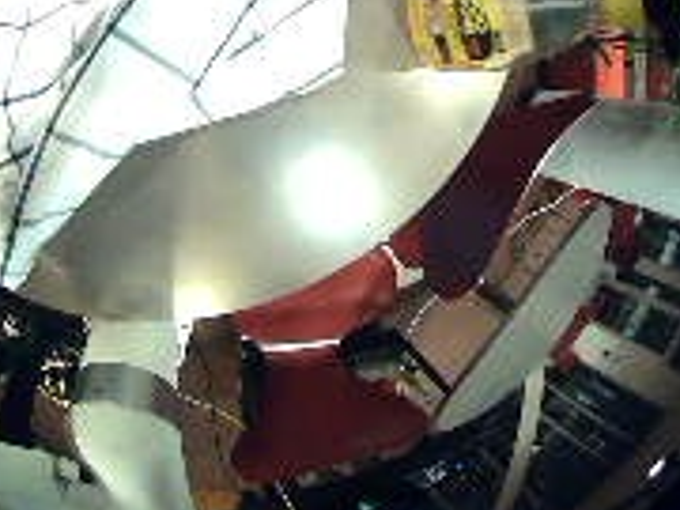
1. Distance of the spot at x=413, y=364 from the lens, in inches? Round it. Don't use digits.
fifty-nine inches
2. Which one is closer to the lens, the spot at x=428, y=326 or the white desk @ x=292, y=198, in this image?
the white desk @ x=292, y=198
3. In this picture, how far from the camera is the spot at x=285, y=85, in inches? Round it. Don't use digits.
seven inches
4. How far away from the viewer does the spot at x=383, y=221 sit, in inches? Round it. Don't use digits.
twelve inches
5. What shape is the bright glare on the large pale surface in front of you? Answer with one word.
Round
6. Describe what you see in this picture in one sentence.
A blurry, tilted indoor view shows a large pale surface reflecting a bright light, with dark red areas beside it, a bright area crossed by dark lines at the upper left, and a yellow item at the top.
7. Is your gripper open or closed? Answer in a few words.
Can't tell from this view
